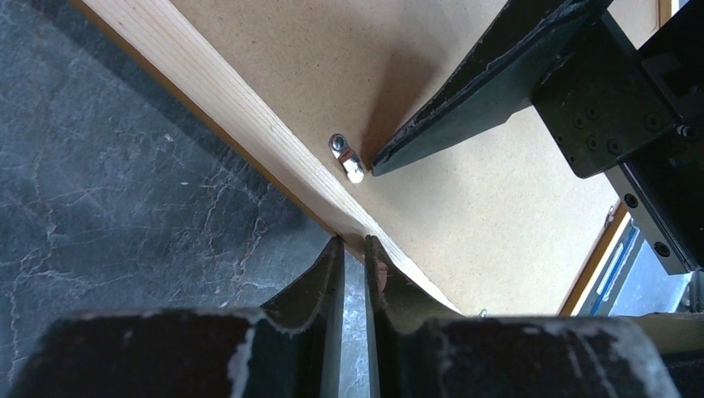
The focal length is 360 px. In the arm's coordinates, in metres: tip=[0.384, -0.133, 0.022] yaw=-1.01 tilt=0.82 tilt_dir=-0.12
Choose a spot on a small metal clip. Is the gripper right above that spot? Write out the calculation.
Small metal clip: pixel (345, 155)
Spot straight below the gripper: (335, 235)
Gap right in the picture ≈ 0.000 m
Gap up in the picture ≈ 0.036 m
Picture right, in the arm's axes = (cos(yaw), sin(yaw)) = (cos(-1.01), sin(-1.01)) = (0.532, -0.847)
Picture up, in the arm's axes = (-sin(yaw), cos(yaw)) = (0.847, 0.532)
Move = gap right · picture right + gap up · picture up = 0.000 · (0.532, -0.847) + 0.036 · (0.847, 0.532) = (0.030, 0.019) m
Target = tip + move = (0.384, -0.133) + (0.030, 0.019) = (0.414, -0.114) m
Distance to move = √(0.030² + 0.019²) = 0.036 m
Lined up (within 0.02 m)? 0.036 ≥ 0.02, so no
